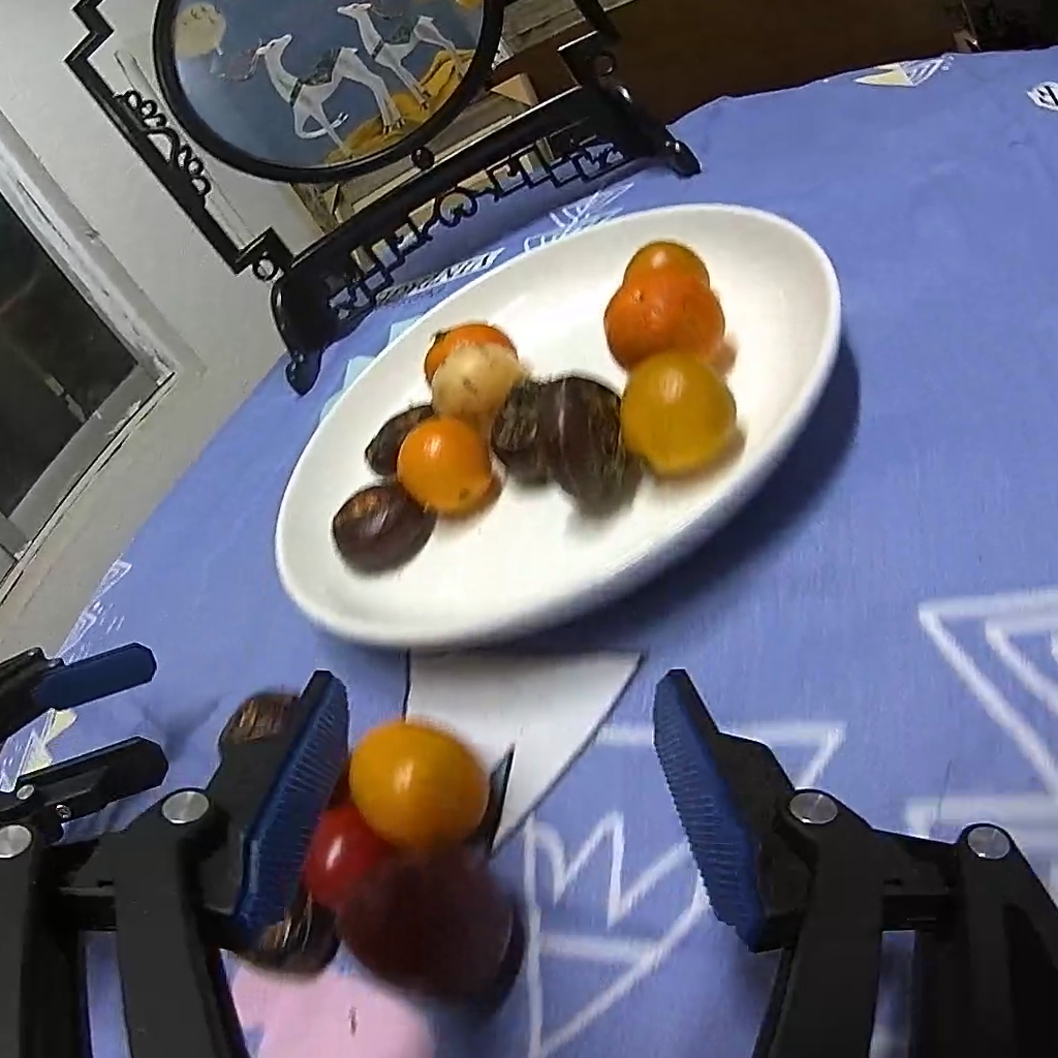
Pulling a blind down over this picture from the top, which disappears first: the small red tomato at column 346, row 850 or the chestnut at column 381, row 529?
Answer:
the chestnut
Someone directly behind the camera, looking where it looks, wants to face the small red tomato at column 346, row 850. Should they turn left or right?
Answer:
left
